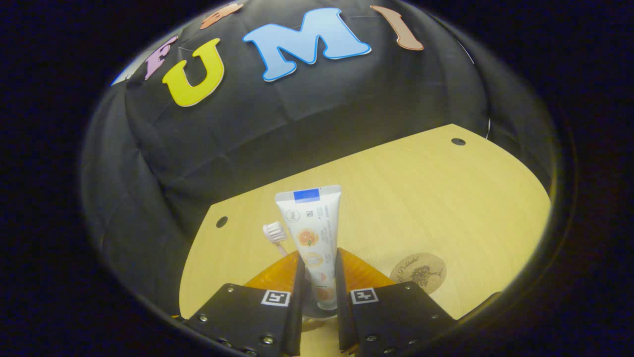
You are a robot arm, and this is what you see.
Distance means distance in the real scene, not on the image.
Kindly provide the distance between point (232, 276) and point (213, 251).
Roughly 13.1 centimetres.
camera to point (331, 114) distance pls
It's about 43.2 centimetres away.
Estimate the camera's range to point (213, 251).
Somewhere near 32.8 centimetres.
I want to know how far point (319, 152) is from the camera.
I'd say 50.8 centimetres.
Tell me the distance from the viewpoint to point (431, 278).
Approximately 14.0 centimetres.
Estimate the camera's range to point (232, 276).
Approximately 24.6 centimetres.
